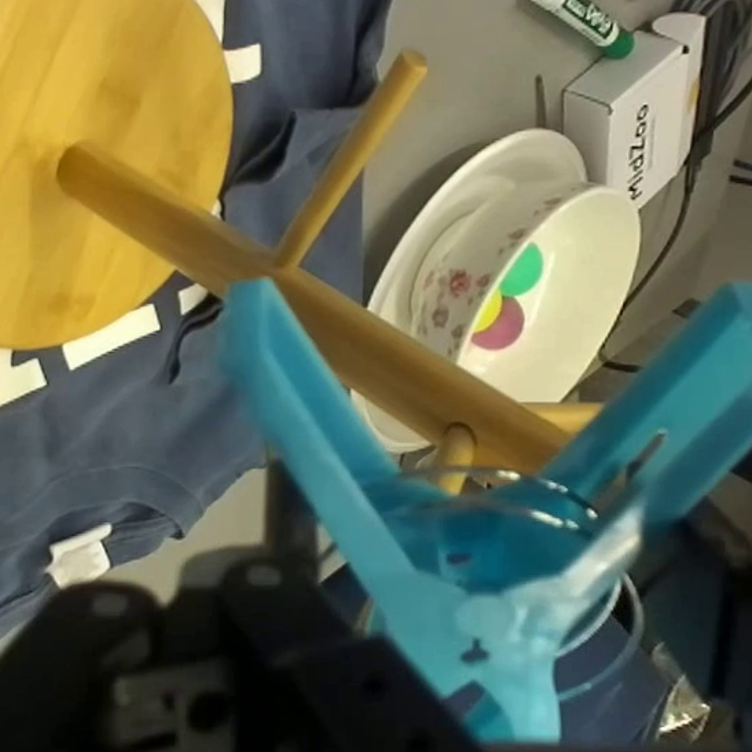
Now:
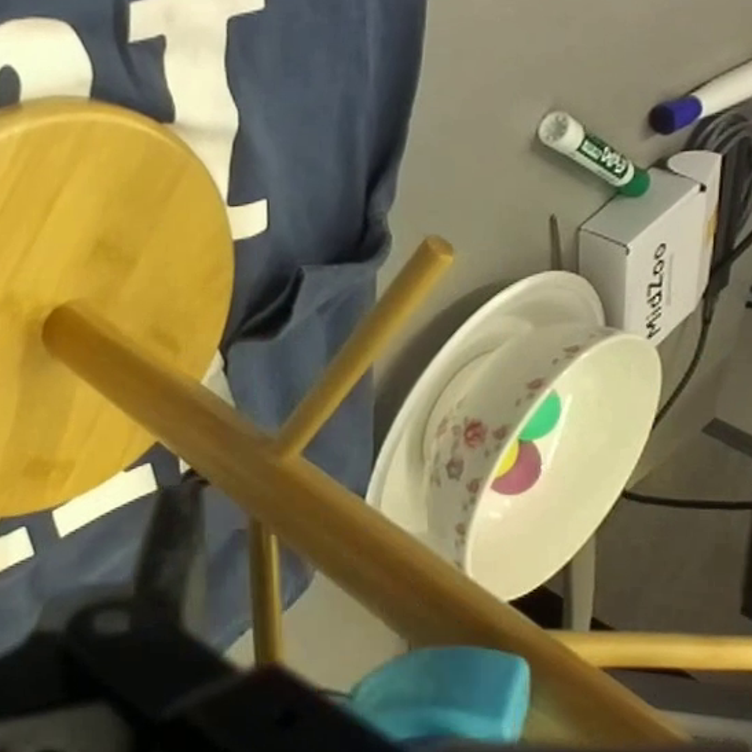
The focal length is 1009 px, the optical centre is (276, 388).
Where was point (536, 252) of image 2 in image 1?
[522, 114]
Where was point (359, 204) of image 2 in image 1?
[349, 52]
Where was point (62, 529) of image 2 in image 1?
[71, 362]
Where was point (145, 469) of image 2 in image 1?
[150, 309]
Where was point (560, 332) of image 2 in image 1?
[542, 188]
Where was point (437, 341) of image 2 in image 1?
[425, 199]
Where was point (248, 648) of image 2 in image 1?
[245, 491]
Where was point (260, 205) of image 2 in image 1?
[254, 49]
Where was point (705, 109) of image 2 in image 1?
out of view
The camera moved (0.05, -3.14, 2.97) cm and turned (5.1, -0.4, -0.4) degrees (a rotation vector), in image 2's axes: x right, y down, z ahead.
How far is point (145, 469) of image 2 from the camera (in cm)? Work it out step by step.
In image 1: (150, 309)
Lens distortion: small
Without the rotation = (150, 309) rotated by (-5.1, 0.4, 0.4) degrees = (158, 398)
Shift in y = 398 - 469 = -71 px
Pixels from centre = 398 - 388 = 10 px
Depth = (focal length * move down - pixels from centre * move ahead) / shift = (1009 * (-3.14) - 10 * 2.97) / (-71) = (-3168.26 - 29.7) / (-71) = -3197.96 / (-71) = 45.0 cm
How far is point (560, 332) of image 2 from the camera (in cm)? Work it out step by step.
In image 1: (542, 188)
Lens distortion: small
Without the rotation = (542, 188) rotated by (-5.1, 0.4, 0.4) degrees = (547, 282)
Shift in y = 282 - 332 = -50 px
Pixels from centre = 282 - 388 = -106 px
Depth = (focal length * move down - pixels from centre * move ahead) / shift = (1009 * (-3.14) - (-106) * 2.97) / (-50) = (-3168.26 - (-314.82)) / (-50) = -2853.44 / (-50) = 57.1 cm
